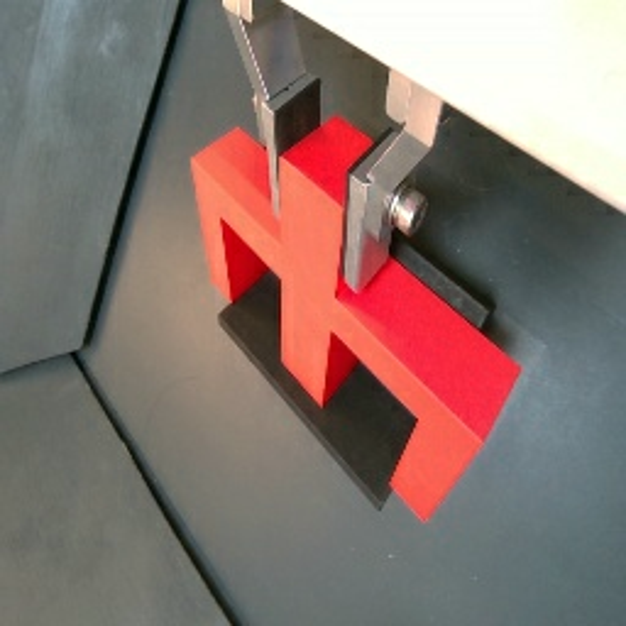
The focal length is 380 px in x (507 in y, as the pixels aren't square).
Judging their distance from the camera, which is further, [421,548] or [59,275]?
[59,275]

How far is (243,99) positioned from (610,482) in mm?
257

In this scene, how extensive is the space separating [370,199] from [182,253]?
21.2 centimetres

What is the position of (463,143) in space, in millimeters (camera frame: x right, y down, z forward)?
(79, -64, 191)

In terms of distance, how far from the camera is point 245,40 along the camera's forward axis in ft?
0.39

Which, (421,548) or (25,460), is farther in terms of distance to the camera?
(25,460)

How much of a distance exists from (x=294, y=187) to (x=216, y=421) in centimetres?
18.2

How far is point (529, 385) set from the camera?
0.590 ft

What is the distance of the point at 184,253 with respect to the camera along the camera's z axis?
0.29m

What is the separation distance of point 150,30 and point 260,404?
0.22 m

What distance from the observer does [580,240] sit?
6.62 inches

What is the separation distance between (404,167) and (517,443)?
13.1cm

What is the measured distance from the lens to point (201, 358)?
11.17 inches

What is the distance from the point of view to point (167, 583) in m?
0.28

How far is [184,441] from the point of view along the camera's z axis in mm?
296

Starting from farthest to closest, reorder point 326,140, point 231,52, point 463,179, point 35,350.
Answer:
point 35,350 > point 231,52 > point 463,179 > point 326,140

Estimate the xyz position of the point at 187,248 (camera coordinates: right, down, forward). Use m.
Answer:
(-0.090, -0.036, 0.288)

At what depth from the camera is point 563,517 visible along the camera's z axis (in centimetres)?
17.4

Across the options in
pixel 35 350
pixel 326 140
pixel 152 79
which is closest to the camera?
pixel 326 140

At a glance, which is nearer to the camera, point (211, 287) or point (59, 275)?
point (211, 287)

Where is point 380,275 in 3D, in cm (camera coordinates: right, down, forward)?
(3.0, -1.1, 15.3)

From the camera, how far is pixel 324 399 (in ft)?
0.65

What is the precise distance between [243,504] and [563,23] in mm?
263
